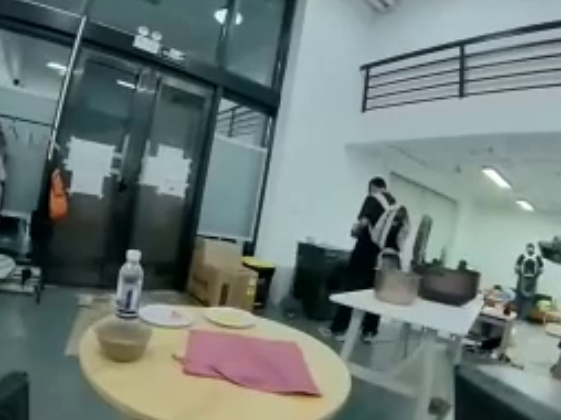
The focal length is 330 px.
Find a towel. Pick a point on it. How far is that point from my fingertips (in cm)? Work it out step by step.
Where the fingertips would meet: pixel (274, 367), depth ~ 11.0 cm
Towel: pixel (259, 363), depth ~ 67.5 cm
Forward = object depth - fingertip depth = 67.5 - 11.0 = 56.5 cm
Right of the fingertips ~ 0.8 cm
Down from the fingertips ~ 26.7 cm
Distance = sqrt(forward**2 + right**2 + down**2) = sqrt(56.5**2 + 0.8**2 + 26.7**2) = 62.5 cm
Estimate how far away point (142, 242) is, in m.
3.59
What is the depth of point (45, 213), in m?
2.62
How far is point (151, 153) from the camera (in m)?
3.58
